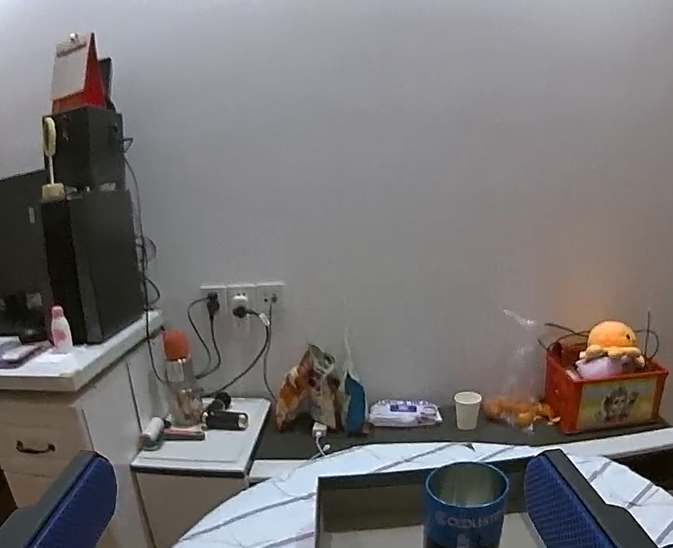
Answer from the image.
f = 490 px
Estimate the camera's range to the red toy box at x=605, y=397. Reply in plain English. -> Its depth is about 1.20 meters.
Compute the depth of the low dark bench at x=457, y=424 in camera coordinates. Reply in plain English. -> Approximately 1.32 meters.
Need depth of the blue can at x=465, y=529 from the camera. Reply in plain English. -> Its depth is about 0.33 meters.
